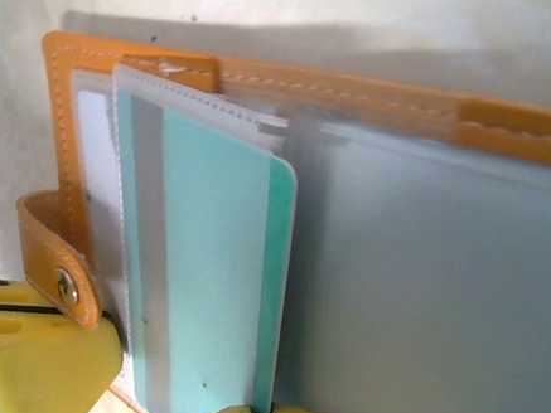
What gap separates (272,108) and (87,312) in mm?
65

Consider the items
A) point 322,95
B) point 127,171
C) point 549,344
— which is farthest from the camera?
point 127,171

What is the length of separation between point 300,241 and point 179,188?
2.6 cm

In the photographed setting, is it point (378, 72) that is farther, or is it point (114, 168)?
point (114, 168)

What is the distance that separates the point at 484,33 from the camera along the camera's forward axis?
66mm

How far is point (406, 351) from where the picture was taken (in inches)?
2.83

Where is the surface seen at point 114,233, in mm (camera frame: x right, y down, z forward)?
(-39, 6, 117)

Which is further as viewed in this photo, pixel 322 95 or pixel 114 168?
pixel 114 168

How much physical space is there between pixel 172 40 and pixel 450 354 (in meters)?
0.08

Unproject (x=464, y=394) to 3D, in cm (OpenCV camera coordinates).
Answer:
(2.6, 2.6, 6.7)

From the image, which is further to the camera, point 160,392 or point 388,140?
point 160,392

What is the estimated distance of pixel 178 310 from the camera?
102 mm

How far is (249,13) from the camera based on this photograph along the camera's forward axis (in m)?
0.09

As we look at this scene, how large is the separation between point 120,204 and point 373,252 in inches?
2.47

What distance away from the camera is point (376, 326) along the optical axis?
7.4 centimetres

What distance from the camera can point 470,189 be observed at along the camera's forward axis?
6.3 cm

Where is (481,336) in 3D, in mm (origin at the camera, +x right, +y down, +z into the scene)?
(27, 17, 65)

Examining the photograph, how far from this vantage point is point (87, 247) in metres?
0.13

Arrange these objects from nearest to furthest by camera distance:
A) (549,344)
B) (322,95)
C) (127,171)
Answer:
(549,344) → (322,95) → (127,171)

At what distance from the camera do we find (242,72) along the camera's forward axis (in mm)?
89

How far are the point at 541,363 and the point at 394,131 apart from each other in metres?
0.04

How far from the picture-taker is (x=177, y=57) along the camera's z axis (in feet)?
0.31
